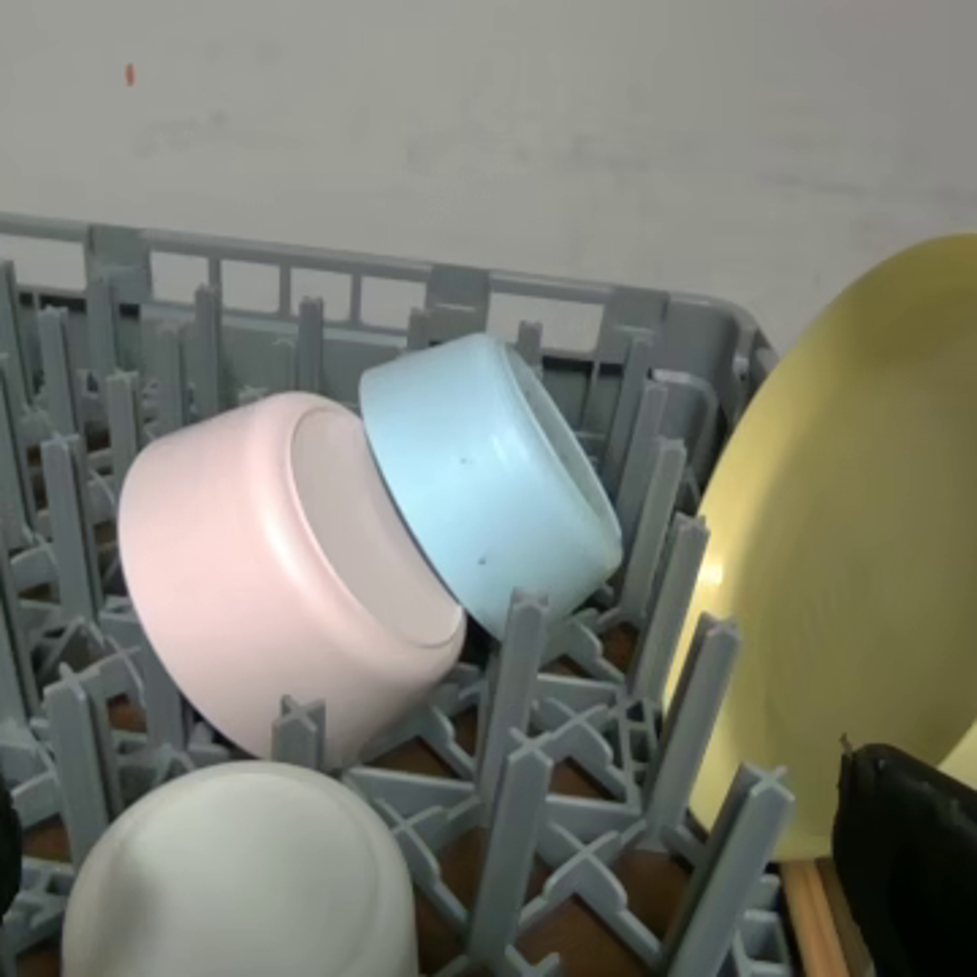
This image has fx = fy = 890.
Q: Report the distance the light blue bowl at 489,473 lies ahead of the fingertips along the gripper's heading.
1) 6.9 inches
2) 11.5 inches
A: 1
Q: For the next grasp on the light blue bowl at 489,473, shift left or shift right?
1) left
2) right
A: 2
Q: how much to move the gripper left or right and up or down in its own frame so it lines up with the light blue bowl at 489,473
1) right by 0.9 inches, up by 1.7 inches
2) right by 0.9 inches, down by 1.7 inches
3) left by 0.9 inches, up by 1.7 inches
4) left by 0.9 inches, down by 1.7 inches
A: 2
